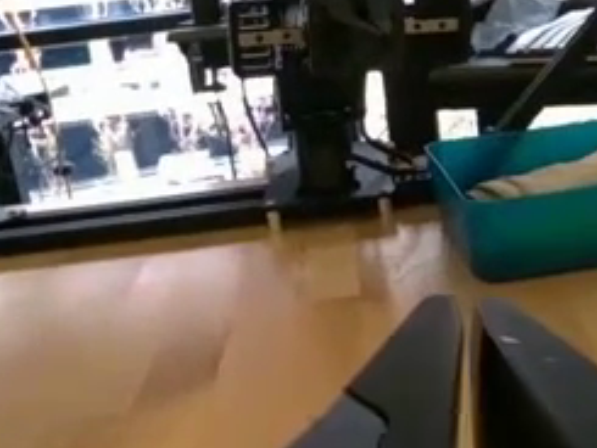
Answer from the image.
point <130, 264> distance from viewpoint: 73.6 cm
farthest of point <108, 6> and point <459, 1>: point <108, 6>
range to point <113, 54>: 289.3 cm
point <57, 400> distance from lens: 51.6 cm
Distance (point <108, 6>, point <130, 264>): 239.3 cm
